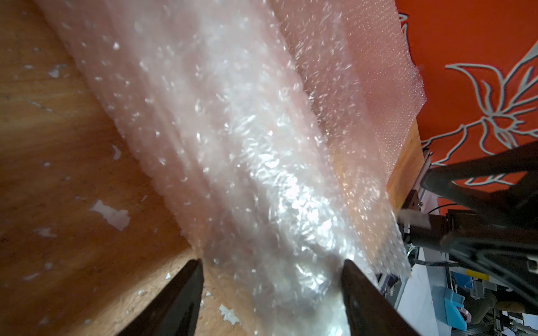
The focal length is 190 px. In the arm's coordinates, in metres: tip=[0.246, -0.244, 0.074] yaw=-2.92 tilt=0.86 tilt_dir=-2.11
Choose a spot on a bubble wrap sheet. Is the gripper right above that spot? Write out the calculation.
Bubble wrap sheet: pixel (232, 114)
Spot straight below the gripper: (272, 269)
Offset right in the picture ~ -0.033 m
Offset up in the picture ~ 0.064 m
Picture right, in the arm's axes = (cos(yaw), sin(yaw)) = (cos(-2.92), sin(-2.92)) = (-0.976, -0.220)
Picture up, in the arm's axes = (-sin(yaw), cos(yaw)) = (0.220, -0.976)
Move = offset right * picture right + offset up * picture up = -0.033 * (-0.976, -0.220) + 0.064 * (0.220, -0.976) = (0.046, -0.055) m
Target = tip + move = (0.246, -0.244) + (0.046, -0.055) = (0.292, -0.299) m
Distance to move = sqrt(0.046**2 + (-0.055)**2) = 0.072 m
Lined up (within 0.02 m)? 0.072 >= 0.02, so no
